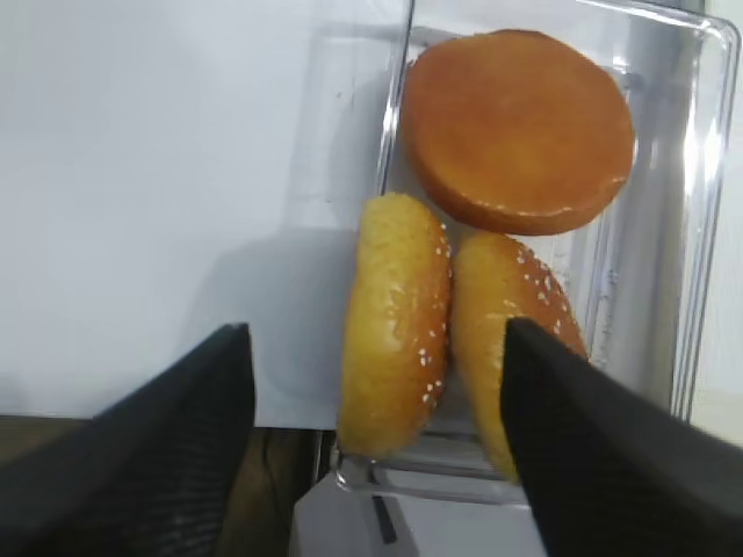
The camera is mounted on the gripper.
### How far does the hand have to reach forward to get level with the smooth seedless bun at x=517, y=129? Use centimeters. Answer in a sentence.
The approach-axis offset between the TCP and the smooth seedless bun at x=517, y=129 is 12.1 centimetres.

### sideways offset the smooth seedless bun at x=517, y=129 vs gripper
Use centimeters. Answer in a sentence.
The left-right offset of the smooth seedless bun at x=517, y=129 with respect to the end effector is 5.6 centimetres right.

### Is the smooth seedless bun at x=517, y=129 higher or lower than the gripper's aim point in the wrist camera, and by what distance? Use centimeters. Answer in a sentence.
On the wrist cam picture, the smooth seedless bun at x=517, y=129 is away from where the fingers aim, vertically, by 3.4 centimetres up.

